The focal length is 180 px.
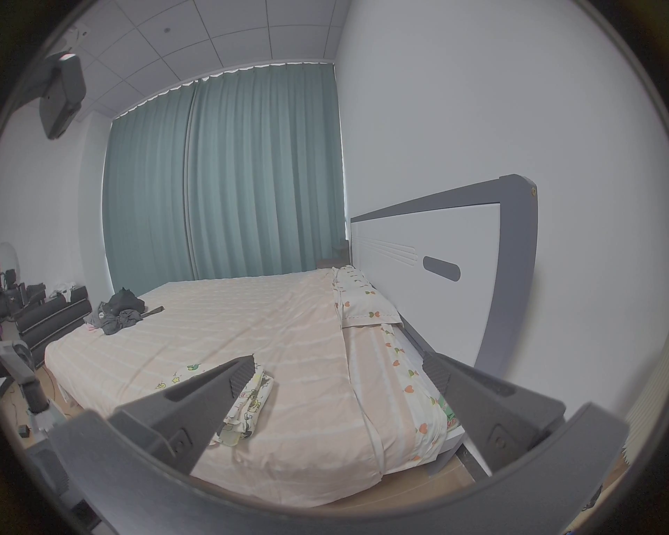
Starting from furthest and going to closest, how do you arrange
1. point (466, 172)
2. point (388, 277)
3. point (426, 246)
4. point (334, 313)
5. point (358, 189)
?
point (358, 189), point (388, 277), point (334, 313), point (426, 246), point (466, 172)

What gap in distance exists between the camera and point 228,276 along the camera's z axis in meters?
1.84

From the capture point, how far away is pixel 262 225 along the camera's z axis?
1799mm

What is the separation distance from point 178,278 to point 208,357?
6.138 ft

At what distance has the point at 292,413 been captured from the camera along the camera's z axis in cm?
32.4

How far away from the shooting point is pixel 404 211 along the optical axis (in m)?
0.61

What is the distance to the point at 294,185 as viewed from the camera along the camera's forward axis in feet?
5.81

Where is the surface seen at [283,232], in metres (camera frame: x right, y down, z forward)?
(-0.541, -0.368, 1.848)

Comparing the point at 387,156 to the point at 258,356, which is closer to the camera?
the point at 258,356

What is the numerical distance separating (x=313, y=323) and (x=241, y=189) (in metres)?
1.73

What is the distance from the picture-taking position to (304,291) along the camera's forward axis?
0.89 m

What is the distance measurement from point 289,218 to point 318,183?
485 millimetres

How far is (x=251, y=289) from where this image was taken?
1233mm

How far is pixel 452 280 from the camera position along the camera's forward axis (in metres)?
0.38

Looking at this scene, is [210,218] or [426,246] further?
[210,218]

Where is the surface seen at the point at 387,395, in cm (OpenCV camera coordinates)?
(12.4, 29.4, 35.5)

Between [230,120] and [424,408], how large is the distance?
2.60 metres

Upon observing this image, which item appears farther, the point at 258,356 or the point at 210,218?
the point at 210,218

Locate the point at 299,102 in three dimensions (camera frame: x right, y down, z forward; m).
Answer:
(-0.389, -1.840, 1.556)

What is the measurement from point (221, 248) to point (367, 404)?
2.00 meters

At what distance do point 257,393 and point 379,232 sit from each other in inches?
32.11

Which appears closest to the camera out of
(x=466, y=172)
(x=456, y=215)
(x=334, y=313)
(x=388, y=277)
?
(x=466, y=172)

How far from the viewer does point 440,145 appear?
35.2 centimetres
